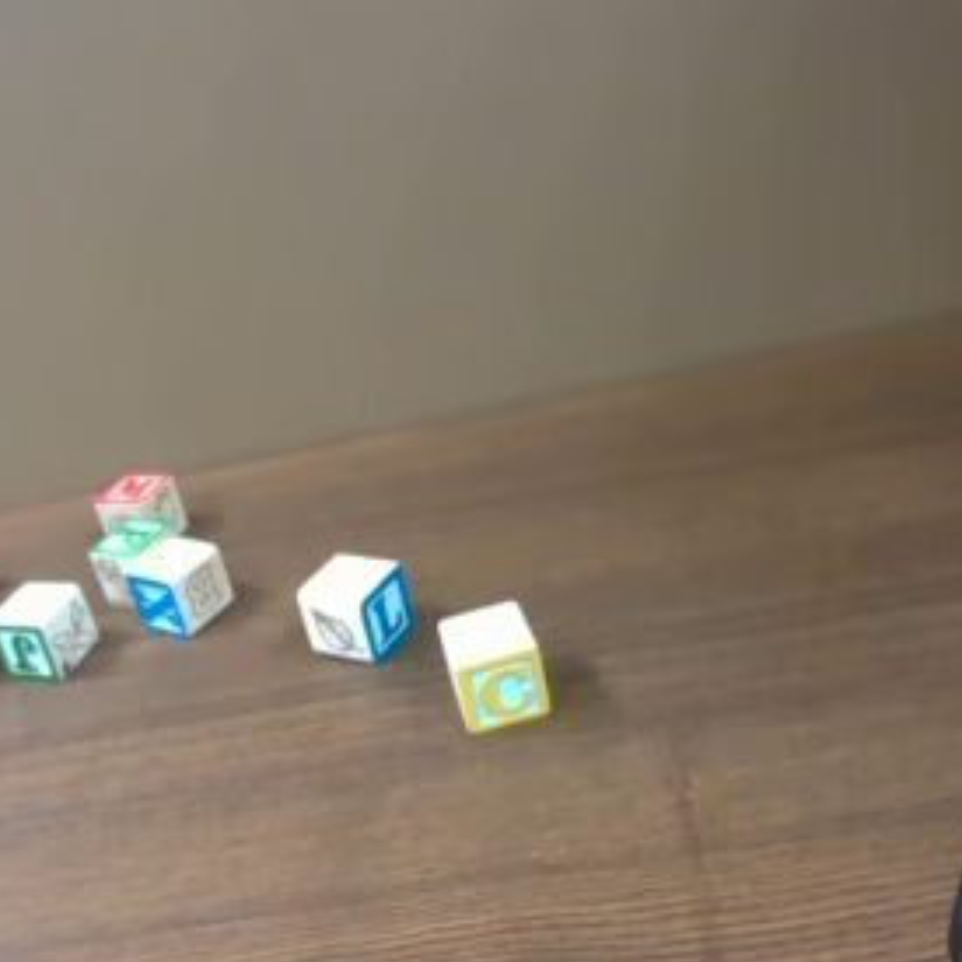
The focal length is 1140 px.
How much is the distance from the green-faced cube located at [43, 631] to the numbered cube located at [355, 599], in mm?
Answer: 136 millimetres
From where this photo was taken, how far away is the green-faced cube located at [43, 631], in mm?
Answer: 467 millimetres
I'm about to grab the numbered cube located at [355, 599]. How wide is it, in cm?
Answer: 5 centimetres
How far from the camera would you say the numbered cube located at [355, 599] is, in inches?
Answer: 17 inches
